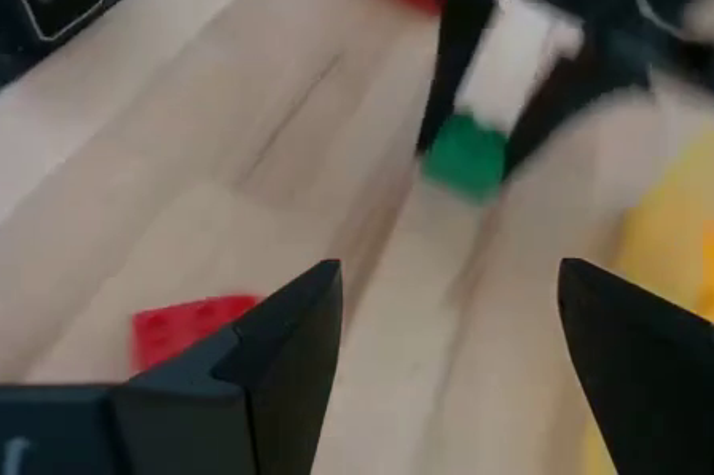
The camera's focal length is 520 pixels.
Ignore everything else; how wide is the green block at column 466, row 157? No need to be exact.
3 cm.
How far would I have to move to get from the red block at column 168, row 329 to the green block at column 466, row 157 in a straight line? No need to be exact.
13 cm.
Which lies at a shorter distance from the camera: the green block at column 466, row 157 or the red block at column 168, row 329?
The red block.
